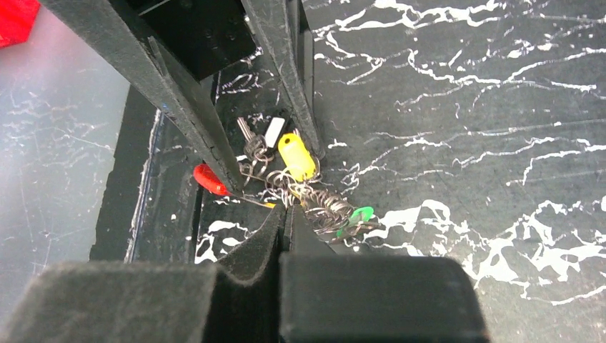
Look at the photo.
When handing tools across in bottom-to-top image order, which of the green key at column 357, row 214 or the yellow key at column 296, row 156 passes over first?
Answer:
the green key
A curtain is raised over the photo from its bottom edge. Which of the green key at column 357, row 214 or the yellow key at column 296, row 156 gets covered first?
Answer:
the green key
